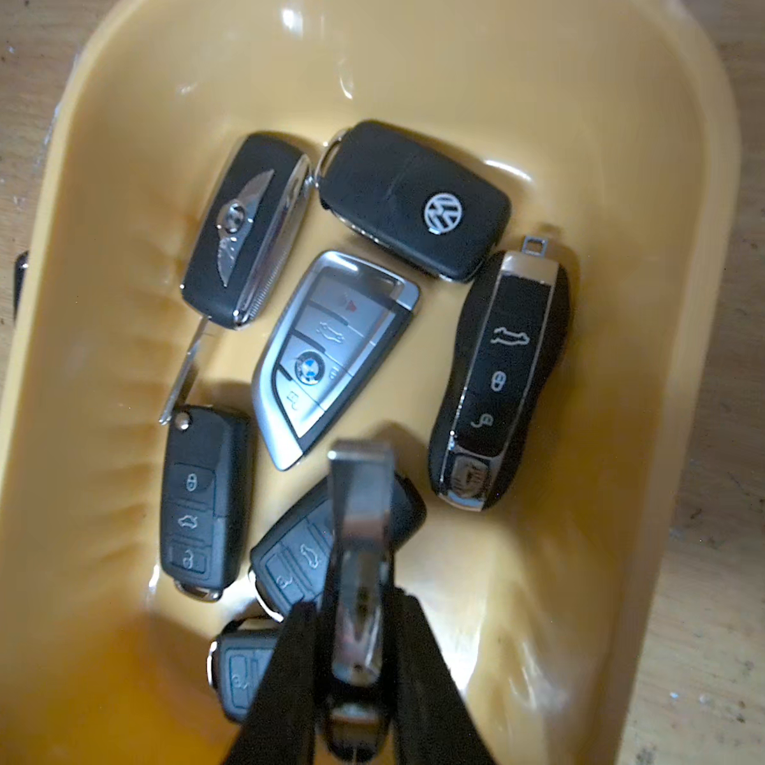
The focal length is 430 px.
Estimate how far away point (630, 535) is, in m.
0.085
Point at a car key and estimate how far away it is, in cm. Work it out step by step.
Pixel: (517, 304)
Endpoints: (459, 506), (538, 238)
Apparent span = √((538 - 459)² + (506 - 238)²) = 279 px
Real span ≈ 8.4 cm
Distance from the camera = focal length × real span / apparent span = 430 × 8.4 / 279 = 12.9 cm
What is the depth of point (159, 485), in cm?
17.8
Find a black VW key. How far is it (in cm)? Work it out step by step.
Pixel: (207, 463)
Endpoints: (161, 500), (247, 506)
Apparent span = √((247 - 161)² + (506 - 500)²) = 86 px
Real span ≈ 3.3 cm
Distance from the camera = focal length × real span / apparent span = 430 × 3.3 / 86 = 16.5 cm
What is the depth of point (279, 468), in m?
0.159
